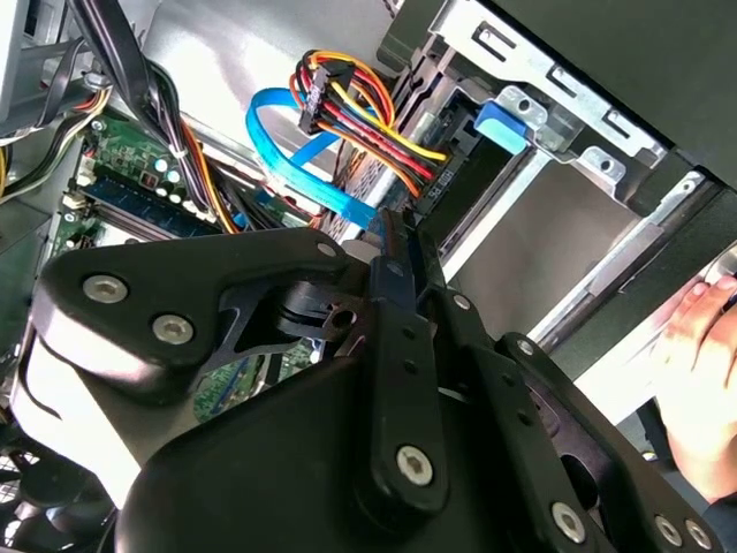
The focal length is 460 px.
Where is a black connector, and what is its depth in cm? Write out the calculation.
Position in the image: (331, 72)
Edges: (308, 134), (340, 61)
Size in pixels = √((340 - 308)² + (134 - 61)²) = 80 px
Real size ≈ 2.5 cm
Depth = focal length · real size / size in pixels = 460 · 2.5 / 80 = 14.4 cm
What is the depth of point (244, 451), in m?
0.06
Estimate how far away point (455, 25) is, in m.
0.12
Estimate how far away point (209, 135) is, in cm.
29.8
